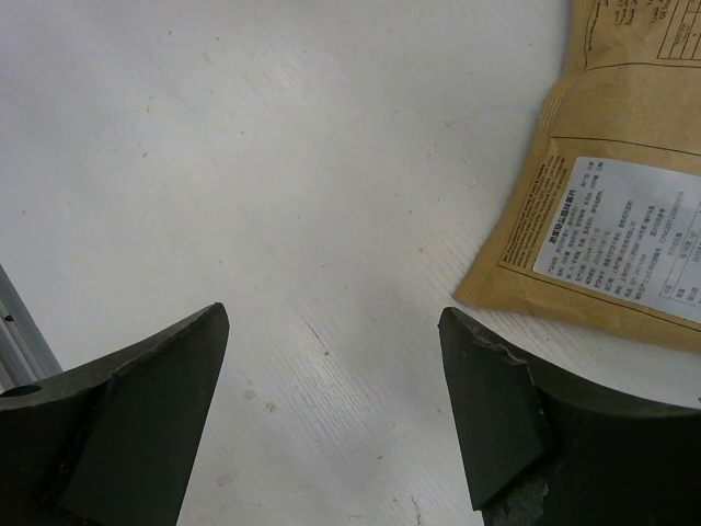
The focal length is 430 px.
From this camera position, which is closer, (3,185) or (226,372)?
(226,372)

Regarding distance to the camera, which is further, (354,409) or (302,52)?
(302,52)

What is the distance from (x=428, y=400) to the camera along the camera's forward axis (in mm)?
245

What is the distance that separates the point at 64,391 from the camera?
74mm

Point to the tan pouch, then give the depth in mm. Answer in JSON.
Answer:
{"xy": [625, 198], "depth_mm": 190}

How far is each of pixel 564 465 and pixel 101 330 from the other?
0.30m

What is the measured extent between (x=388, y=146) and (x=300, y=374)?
0.15 meters

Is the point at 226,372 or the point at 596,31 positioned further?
the point at 226,372

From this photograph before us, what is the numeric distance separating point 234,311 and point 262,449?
0.282ft

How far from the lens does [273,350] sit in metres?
0.26

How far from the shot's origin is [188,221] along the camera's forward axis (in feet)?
0.93

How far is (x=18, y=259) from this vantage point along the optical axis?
0.30 metres

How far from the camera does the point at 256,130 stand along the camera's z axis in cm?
28.1

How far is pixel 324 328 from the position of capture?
0.852 ft

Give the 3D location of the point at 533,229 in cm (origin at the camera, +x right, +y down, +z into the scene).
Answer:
(9.2, -2.0, 21.4)

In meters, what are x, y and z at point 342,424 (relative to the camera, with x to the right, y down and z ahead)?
(-0.005, 0.091, 0.252)

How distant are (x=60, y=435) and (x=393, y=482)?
0.21 m

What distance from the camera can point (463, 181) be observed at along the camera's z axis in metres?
0.25
